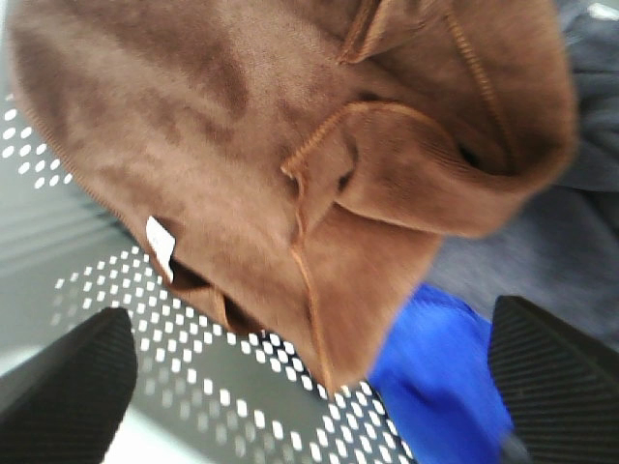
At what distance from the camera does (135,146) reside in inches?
11.41

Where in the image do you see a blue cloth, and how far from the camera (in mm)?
(435, 366), 252 mm

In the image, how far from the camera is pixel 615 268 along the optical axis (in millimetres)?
206

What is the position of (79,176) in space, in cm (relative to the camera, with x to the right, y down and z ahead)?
(-13.9, -2.1, 29.4)

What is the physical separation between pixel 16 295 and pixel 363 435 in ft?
0.625

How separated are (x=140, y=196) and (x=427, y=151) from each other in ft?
0.594

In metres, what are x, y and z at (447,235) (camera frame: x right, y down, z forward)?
(0.071, 0.012, 0.242)

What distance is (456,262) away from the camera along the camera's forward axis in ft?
0.790

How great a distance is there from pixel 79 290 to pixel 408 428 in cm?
19.1

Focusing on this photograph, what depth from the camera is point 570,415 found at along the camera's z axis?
9.0 centimetres

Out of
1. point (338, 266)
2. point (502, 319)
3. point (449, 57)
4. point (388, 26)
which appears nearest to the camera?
point (502, 319)

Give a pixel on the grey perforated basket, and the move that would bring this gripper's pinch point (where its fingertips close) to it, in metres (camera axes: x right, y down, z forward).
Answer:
(193, 328), offset (-0.065, 0.036, 0.154)

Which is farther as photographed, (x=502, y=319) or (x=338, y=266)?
(x=338, y=266)

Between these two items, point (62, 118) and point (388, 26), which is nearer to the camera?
point (388, 26)

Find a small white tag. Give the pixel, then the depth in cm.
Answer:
[159, 244], 29.9 cm

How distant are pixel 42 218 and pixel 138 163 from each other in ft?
0.214

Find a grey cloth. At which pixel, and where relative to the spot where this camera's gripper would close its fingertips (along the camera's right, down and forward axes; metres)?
(542,242), offset (0.109, -0.017, 0.102)

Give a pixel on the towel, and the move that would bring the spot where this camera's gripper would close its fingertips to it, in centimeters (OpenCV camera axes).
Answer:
(290, 164), offset (-0.7, -5.0, 7.1)

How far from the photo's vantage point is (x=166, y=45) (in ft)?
0.847

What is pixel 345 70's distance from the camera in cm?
23.0

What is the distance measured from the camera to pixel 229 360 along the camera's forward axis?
0.859 feet

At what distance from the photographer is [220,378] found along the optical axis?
0.813ft
